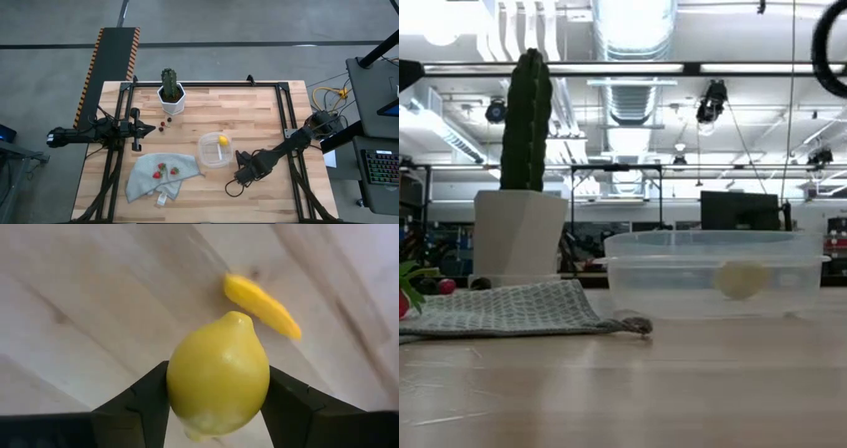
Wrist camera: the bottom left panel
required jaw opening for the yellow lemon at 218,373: 4.4 centimetres.
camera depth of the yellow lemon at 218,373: 7.3 centimetres.
